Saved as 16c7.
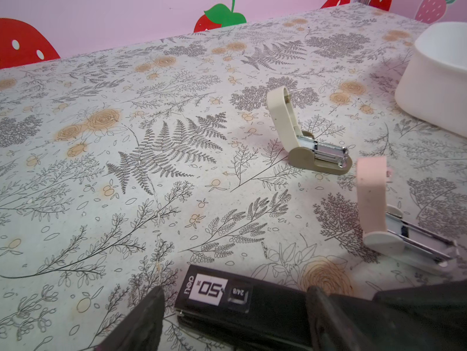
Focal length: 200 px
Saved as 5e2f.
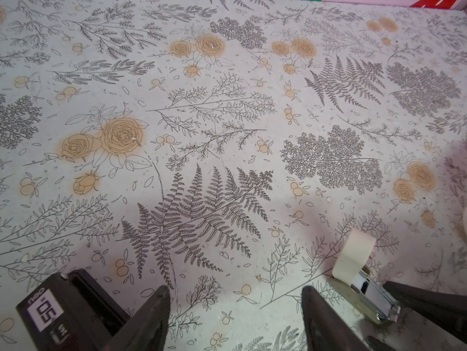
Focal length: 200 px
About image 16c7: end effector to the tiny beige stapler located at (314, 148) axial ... 135 mm
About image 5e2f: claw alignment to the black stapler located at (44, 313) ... left 117 mm, then down 32 mm
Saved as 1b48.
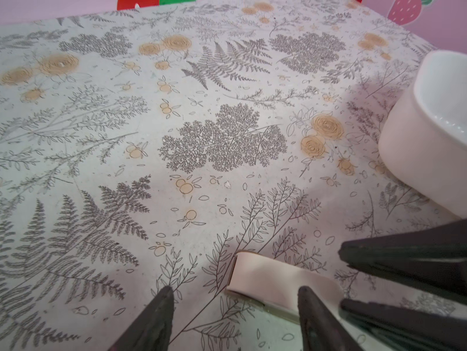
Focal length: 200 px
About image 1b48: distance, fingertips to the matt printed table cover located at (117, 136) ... 180 mm
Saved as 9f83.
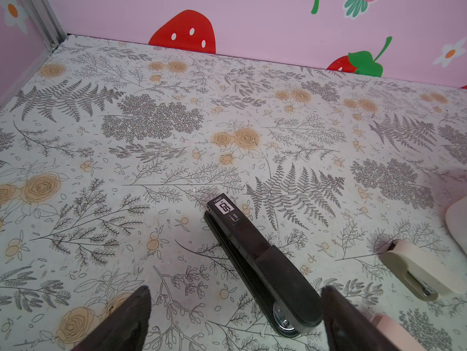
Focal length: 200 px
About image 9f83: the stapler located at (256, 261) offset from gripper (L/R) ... right 19 mm
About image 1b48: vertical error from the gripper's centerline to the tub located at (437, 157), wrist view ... up 32 mm
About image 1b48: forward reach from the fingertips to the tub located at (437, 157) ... 92 mm
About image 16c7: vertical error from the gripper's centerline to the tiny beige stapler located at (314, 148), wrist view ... up 27 mm
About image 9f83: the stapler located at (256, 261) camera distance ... 177 mm
